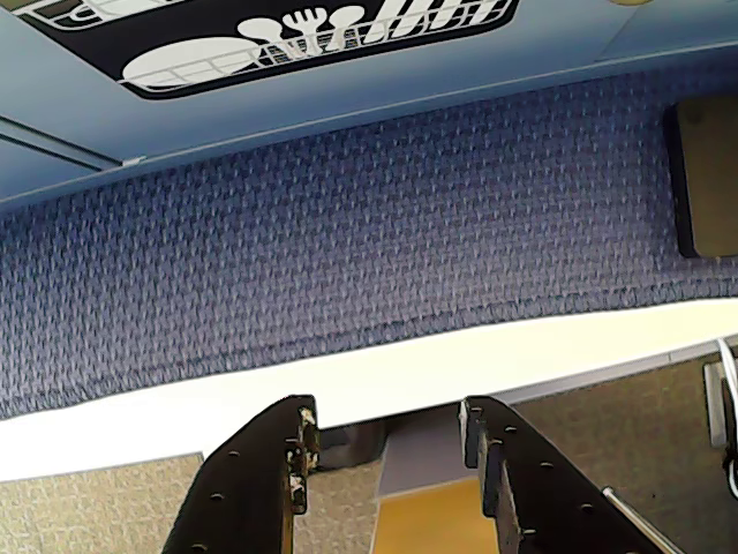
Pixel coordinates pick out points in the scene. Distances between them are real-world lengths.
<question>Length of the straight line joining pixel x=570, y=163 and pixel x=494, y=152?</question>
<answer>roughly 2.7 centimeters</answer>
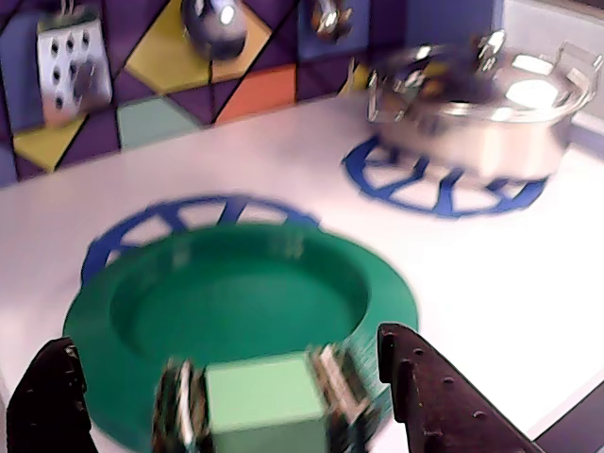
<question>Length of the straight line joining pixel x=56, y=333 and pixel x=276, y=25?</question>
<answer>roughly 22.8 centimeters</answer>
